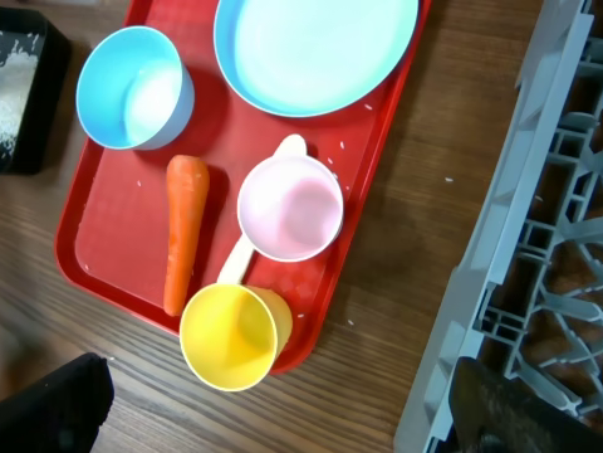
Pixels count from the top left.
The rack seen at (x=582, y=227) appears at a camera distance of 28.5 cm.
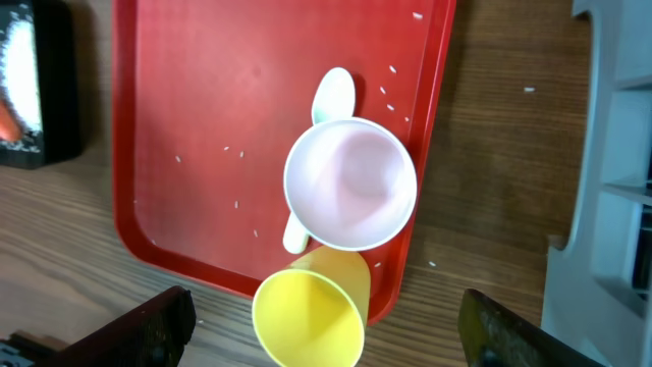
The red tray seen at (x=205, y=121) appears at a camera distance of 30.7 cm.
